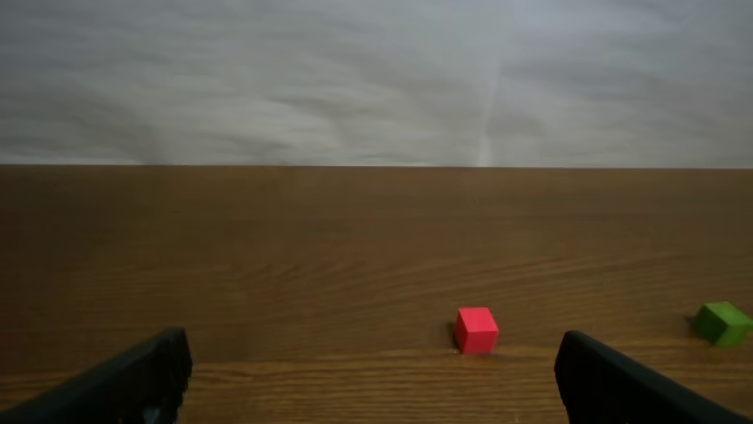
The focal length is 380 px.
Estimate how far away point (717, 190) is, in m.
0.629
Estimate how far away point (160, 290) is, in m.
0.364
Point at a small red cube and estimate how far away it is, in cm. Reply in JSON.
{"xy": [477, 330], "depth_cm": 30.3}
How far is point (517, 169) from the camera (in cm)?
67.0
